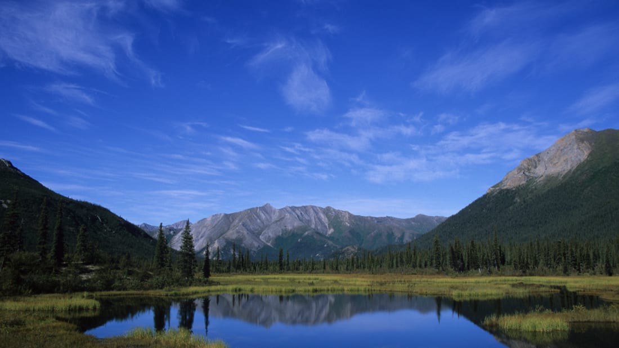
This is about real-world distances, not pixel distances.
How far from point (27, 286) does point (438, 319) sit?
192ft

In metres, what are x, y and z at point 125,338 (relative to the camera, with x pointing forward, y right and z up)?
(33.66, -14.93, -13.33)

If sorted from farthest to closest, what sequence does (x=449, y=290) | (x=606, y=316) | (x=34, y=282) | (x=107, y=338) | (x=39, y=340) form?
(x=449, y=290) > (x=34, y=282) > (x=606, y=316) > (x=107, y=338) > (x=39, y=340)

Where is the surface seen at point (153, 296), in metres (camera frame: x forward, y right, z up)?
(73.75, -27.72, -21.73)

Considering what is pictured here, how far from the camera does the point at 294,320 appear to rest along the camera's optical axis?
5397 centimetres

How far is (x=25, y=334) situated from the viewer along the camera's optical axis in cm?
2992

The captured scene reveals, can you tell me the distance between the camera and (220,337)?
4075 cm

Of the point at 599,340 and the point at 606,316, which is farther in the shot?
the point at 606,316

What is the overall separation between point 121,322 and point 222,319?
476 inches

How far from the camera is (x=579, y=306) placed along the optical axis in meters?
48.4

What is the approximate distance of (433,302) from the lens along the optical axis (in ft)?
216

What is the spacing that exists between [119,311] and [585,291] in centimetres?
7717

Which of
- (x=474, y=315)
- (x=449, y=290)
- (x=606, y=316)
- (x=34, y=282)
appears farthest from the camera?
(x=449, y=290)

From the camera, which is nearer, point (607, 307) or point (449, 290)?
point (607, 307)

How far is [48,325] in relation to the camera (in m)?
35.1

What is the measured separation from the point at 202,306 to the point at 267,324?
17.5 m

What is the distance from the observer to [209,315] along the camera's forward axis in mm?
55156

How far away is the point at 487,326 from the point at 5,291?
60.5 metres

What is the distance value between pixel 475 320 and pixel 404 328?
1014 cm

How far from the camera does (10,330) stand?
30562mm

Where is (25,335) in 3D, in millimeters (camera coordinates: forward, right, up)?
(29531, -20219, -11499)

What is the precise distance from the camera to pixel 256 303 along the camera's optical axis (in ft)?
226

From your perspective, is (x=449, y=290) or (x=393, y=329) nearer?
(x=393, y=329)
